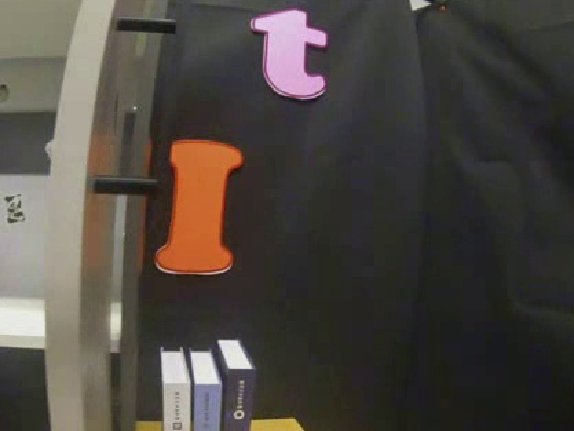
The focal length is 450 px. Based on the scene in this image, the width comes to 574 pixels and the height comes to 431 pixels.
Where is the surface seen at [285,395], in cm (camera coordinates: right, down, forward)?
(0.6, 45.3, 90.3)

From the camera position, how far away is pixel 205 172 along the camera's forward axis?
2.747 feet

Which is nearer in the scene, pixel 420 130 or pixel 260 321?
pixel 260 321

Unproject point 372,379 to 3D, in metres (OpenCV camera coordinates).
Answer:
(0.219, 0.439, 0.983)

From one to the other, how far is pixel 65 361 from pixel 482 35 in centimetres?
124.5

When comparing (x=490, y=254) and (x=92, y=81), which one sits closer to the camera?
(x=92, y=81)

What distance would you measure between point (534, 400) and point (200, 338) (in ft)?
2.453

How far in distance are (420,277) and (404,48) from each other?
0.701 metres

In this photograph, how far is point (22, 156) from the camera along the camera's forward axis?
0.655m

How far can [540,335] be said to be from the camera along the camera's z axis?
0.803 metres

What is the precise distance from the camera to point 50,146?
0.675m

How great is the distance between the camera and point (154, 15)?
1.295 ft

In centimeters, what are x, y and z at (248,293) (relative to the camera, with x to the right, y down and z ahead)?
(-7.8, 18.3, 88.7)

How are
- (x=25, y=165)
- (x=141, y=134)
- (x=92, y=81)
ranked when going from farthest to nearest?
(x=25, y=165) → (x=141, y=134) → (x=92, y=81)

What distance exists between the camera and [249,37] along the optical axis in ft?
3.166

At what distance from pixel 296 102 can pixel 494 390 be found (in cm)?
85.7

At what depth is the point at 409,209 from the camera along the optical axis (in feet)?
3.447

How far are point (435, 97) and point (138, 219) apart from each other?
0.955m

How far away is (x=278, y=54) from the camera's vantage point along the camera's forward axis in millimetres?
983

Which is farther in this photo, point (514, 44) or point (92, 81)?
point (514, 44)

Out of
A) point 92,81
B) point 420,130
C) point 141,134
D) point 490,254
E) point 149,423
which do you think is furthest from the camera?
point 420,130

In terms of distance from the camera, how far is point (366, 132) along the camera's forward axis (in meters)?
1.040

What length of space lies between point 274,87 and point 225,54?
14.1 centimetres
